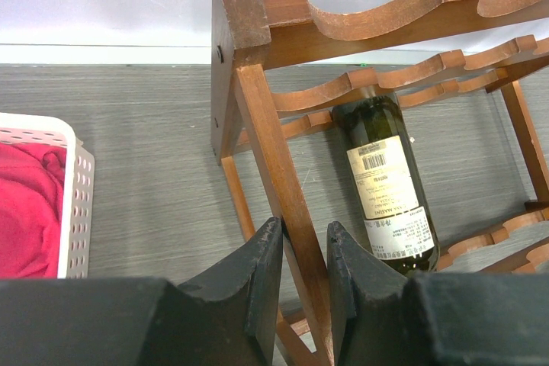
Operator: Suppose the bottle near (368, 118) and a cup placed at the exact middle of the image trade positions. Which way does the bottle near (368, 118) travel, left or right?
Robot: left
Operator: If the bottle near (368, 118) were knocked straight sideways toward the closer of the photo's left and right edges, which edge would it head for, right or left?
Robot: right
